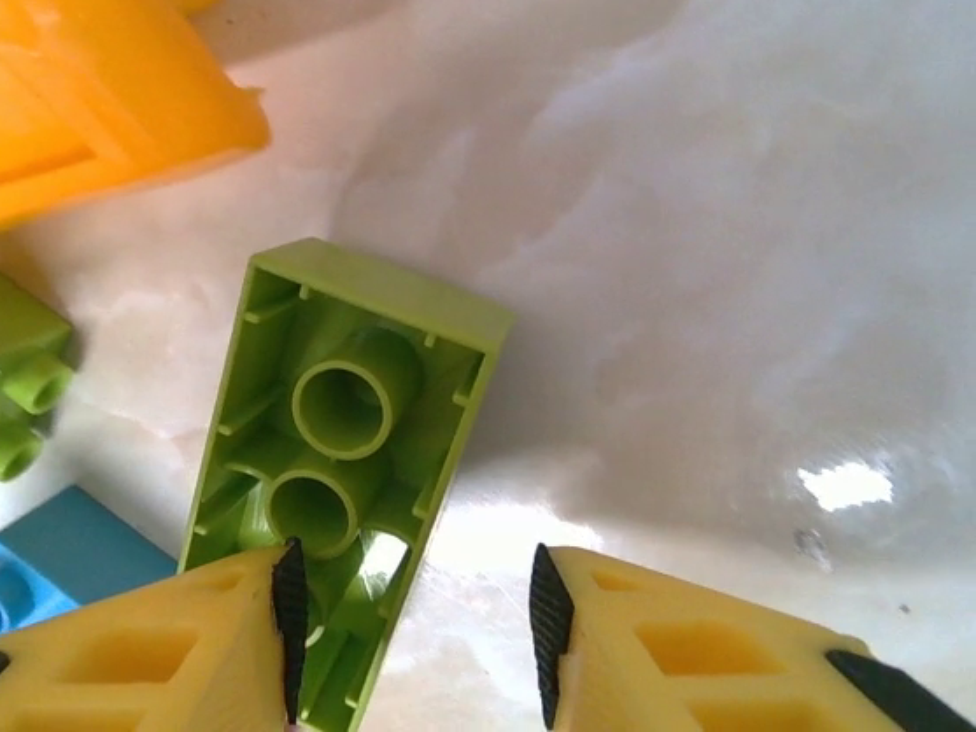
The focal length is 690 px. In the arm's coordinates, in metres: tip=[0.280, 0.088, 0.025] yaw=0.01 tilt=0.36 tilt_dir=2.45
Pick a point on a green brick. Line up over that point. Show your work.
Green brick: pixel (363, 359)
Going straight down, the gripper lands at: (449, 515)
Error right in the image ≈ -0.006 m
Error up in the image ≈ 0.032 m
Image right, in the arm's axes = (cos(yaw), sin(yaw)) = (cos(0.01), sin(0.01)) = (1.000, 0.010)
Image up, in the arm's axes = (-sin(yaw), cos(yaw)) = (-0.010, 1.000)
Move = error right × image right + error up × image up = -0.006 × (1.000, 0.010) + 0.032 × (-0.010, 1.000) = (-0.006, 0.032) m
Target = tip + move = (0.280, 0.088) + (-0.006, 0.032) = (0.274, 0.120) m
Length of the move = √((-0.006)² + 0.032²) = 0.033 m
Already lined up (within 0.02 m)? 0.033 ≥ 0.02, so no
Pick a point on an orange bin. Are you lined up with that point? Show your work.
Orange bin: pixel (35, 76)
Going straight down, the gripper lands at: (449, 515)
Error right in the image ≈ -0.031 m
Error up in the image ≈ 0.063 m
Image right, in the arm's axes = (cos(yaw), sin(yaw)) = (cos(0.01), sin(0.01)) = (1.000, 0.010)
Image up, in the arm's axes = (-sin(yaw), cos(yaw)) = (-0.010, 1.000)
Move = error right × image right + error up × image up = -0.031 × (1.000, 0.010) + 0.063 × (-0.010, 1.000) = (-0.032, 0.063) m
Target = tip + move = (0.280, 0.088) + (-0.032, 0.063) = (0.248, 0.151) m
Length of the move = √((-0.032)² + 0.063²) = 0.071 m
Lined up (within 0.02 m)? 0.071 ≥ 0.02, so no
